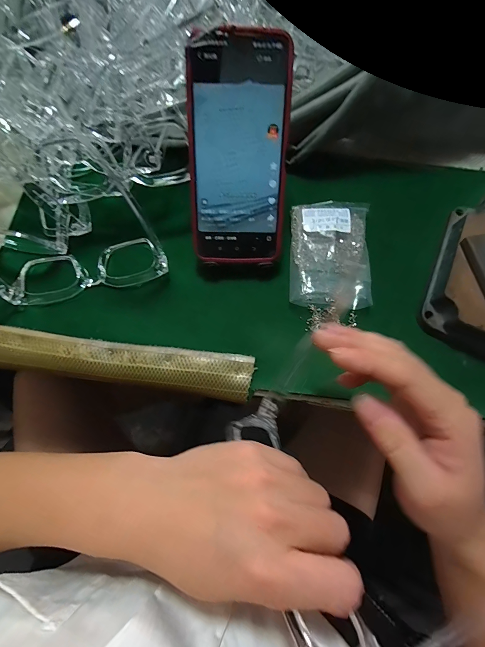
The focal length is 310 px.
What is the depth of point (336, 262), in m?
0.30
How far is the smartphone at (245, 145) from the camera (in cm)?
26.3
